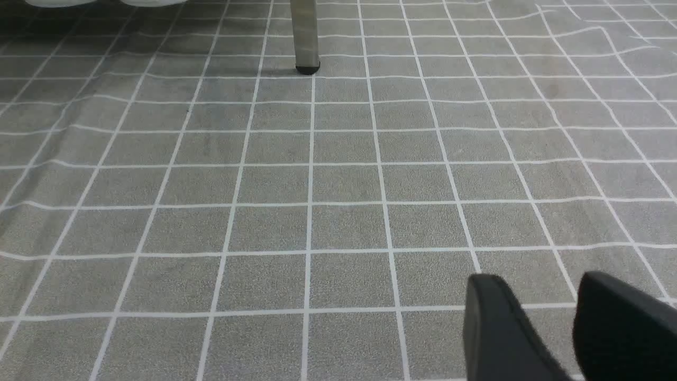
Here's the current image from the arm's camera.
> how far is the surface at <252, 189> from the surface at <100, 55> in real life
239mm
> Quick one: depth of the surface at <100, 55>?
436mm
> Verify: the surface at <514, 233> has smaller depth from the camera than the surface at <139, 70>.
yep
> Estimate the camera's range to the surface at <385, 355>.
230mm
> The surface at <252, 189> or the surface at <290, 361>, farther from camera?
the surface at <252, 189>
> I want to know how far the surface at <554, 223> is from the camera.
294mm
